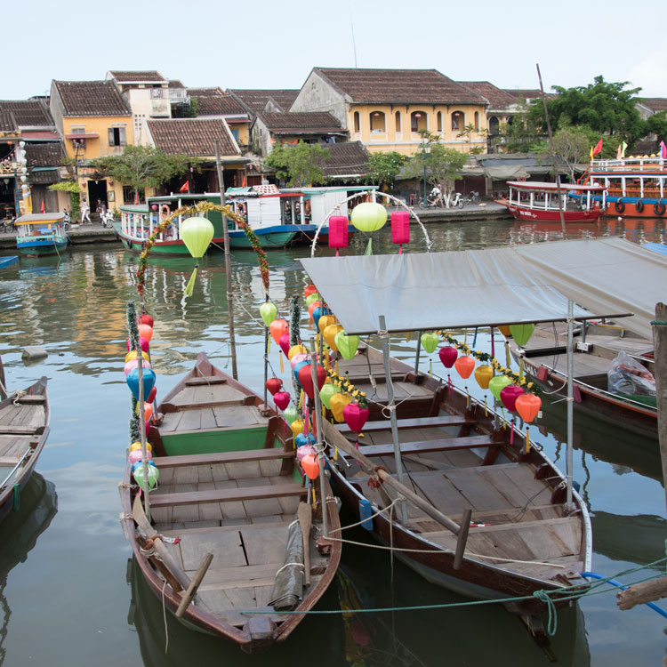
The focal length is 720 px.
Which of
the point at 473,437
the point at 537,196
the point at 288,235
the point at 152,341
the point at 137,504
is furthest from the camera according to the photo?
the point at 537,196

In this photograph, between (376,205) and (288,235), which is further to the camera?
(288,235)

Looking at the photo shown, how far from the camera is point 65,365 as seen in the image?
544 inches

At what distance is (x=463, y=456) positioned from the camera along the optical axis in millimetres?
8125

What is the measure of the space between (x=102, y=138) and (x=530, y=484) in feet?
117

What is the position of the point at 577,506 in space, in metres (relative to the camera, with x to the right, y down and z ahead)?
(2.11, 1.49, 6.21)

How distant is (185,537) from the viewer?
6105 mm

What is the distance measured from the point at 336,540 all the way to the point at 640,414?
5.41 m

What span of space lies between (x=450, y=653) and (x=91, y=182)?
36123 mm

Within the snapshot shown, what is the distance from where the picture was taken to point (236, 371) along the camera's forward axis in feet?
36.6

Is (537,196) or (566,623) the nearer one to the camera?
(566,623)

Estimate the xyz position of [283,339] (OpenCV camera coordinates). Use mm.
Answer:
(-516, 59, 7402)

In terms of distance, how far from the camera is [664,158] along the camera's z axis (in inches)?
1316

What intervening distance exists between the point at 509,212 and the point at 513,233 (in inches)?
219

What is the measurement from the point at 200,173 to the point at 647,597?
36115 millimetres

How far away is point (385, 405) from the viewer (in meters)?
9.14

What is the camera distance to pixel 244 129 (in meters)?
42.3

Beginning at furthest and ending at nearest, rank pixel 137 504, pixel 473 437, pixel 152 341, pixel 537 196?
pixel 537 196, pixel 152 341, pixel 473 437, pixel 137 504

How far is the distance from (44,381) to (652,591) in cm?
847

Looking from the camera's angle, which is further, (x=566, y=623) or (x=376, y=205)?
(x=376, y=205)

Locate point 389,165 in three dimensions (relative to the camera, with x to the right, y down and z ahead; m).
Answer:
(2.93, -8.69, 37.31)

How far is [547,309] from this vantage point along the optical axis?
6305mm

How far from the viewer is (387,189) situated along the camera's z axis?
3897cm
